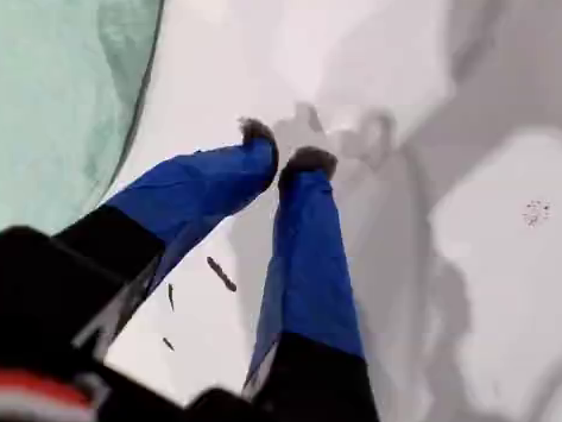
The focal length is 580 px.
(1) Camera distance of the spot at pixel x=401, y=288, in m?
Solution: 0.187 m.
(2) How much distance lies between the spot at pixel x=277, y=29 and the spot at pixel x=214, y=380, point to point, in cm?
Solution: 13.6 cm or so.
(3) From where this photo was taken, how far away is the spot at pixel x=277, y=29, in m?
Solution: That's 0.202 m.
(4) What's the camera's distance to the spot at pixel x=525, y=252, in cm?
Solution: It's roughly 16.7 cm from the lens.
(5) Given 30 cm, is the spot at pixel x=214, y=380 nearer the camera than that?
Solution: yes
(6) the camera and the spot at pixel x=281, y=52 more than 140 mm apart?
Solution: yes
